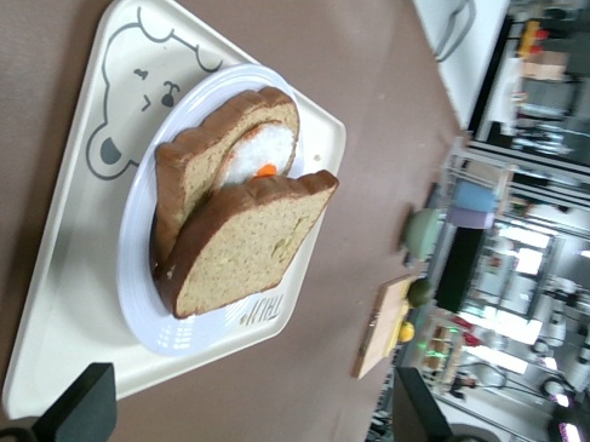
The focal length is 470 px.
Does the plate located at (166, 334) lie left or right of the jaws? Left.
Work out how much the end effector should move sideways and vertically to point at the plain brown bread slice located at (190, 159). Left by 42 millimeters / up by 83 millimeters.
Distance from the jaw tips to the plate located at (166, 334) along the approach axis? 171 millimeters.
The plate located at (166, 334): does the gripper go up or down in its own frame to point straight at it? Down.
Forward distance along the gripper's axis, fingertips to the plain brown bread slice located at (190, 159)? 106 millimeters.
